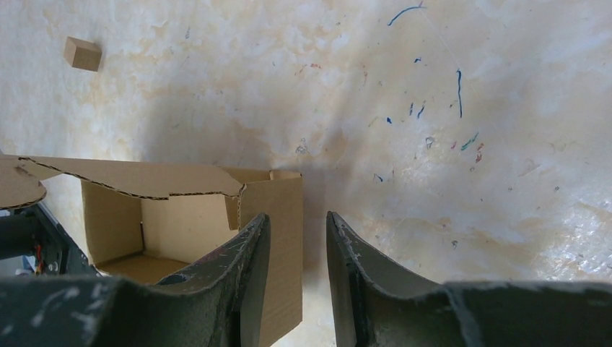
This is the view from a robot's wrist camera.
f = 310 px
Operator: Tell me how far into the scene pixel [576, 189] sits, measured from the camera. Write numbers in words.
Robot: One hundred thirty-seven millimetres.
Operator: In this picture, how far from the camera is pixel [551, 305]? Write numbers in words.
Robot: Thirty-two millimetres.
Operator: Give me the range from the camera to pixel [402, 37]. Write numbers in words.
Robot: One hundred seventy-three millimetres.
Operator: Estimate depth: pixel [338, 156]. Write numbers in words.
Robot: One hundred ninety-nine millimetres.
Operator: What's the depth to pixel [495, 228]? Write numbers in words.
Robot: One hundred fifty-six millimetres.
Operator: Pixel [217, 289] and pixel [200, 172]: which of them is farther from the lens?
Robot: Pixel [200, 172].
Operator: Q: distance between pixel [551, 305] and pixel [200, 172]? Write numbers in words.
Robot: One hundred seventy-nine millimetres.
